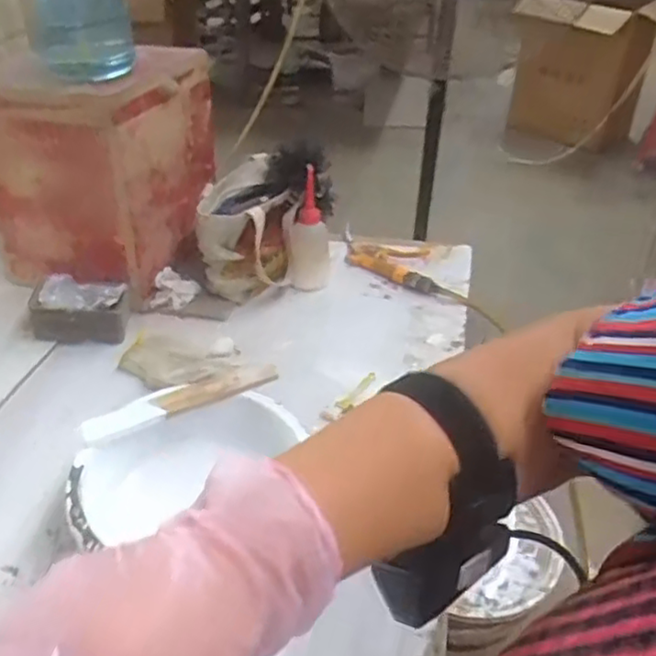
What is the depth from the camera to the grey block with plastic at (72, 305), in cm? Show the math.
Edges: (28, 309), (130, 309)
Physical size across the line of sight ≈ 13.8 cm
Size in the image = 130 - 28 = 102 px
Focal length ≈ 660 px
Depth = focal length · physical size / size in the image = 660 · 13.8 / 102 = 89.3 cm
